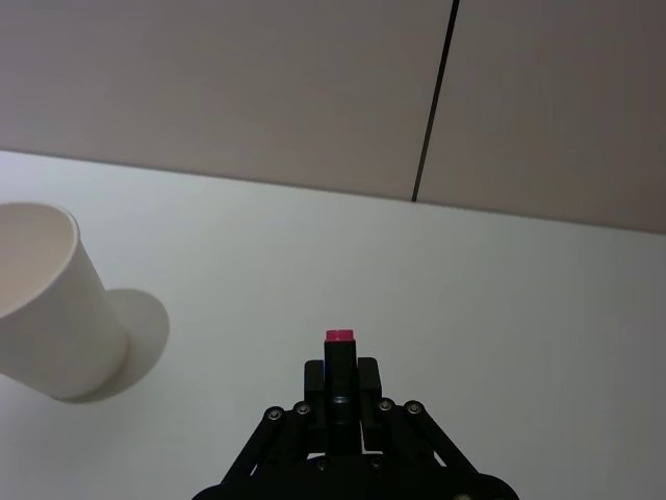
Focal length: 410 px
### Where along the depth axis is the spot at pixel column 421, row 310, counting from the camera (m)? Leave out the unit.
0.329

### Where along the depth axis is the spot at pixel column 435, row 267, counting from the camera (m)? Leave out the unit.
0.357

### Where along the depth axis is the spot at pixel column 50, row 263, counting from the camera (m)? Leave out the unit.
0.260

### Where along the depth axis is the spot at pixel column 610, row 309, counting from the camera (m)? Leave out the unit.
0.334

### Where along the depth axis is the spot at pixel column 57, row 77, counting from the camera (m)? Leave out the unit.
0.358

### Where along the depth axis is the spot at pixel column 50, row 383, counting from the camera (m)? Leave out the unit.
0.256

